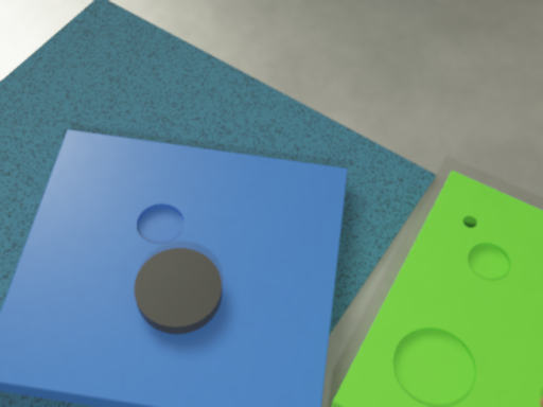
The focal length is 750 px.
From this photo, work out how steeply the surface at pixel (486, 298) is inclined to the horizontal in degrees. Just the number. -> 0
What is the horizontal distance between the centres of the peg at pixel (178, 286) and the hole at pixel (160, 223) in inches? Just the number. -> 1.8
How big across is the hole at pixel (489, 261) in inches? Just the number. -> 0.9
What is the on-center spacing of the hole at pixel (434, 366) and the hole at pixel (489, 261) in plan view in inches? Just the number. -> 2.7
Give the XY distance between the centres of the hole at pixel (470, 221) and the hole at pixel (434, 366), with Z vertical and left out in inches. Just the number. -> 3.4
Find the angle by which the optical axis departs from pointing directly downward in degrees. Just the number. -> 32
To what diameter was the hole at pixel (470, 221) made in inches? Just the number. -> 0.3
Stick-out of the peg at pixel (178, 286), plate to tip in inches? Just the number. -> 0.4
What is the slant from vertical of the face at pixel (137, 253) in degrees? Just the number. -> 90
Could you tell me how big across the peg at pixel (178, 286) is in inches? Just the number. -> 1.8
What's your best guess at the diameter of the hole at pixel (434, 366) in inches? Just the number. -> 1.6
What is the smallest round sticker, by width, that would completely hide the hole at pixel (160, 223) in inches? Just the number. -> 1.0
